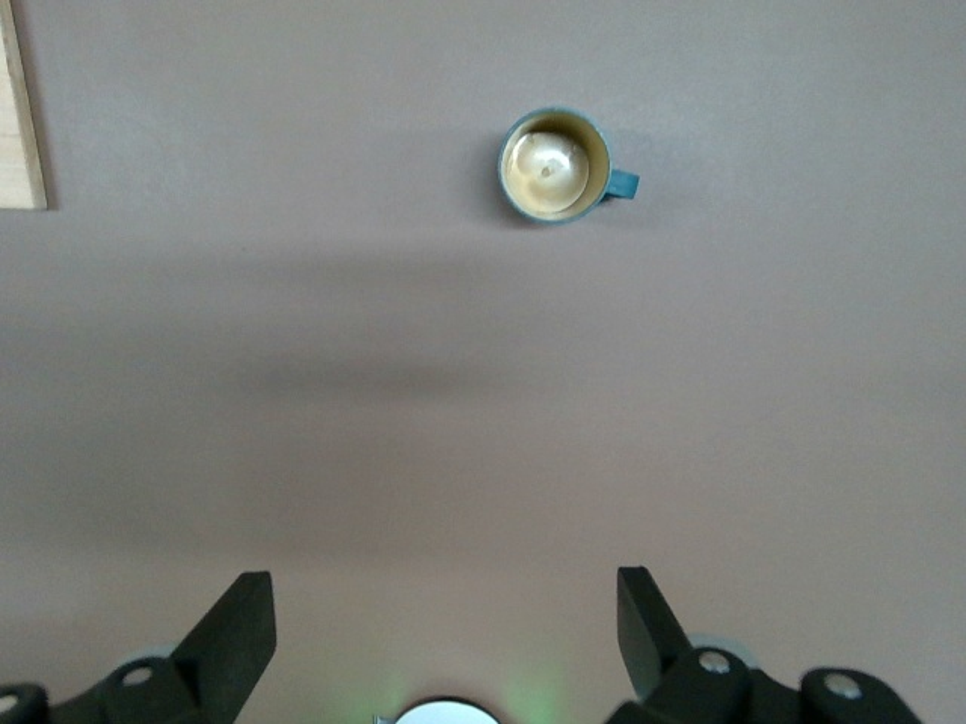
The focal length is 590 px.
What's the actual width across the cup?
The cup measures 10 centimetres across.

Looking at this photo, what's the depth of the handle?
From the look of it, the handle is 50 centimetres from the camera.

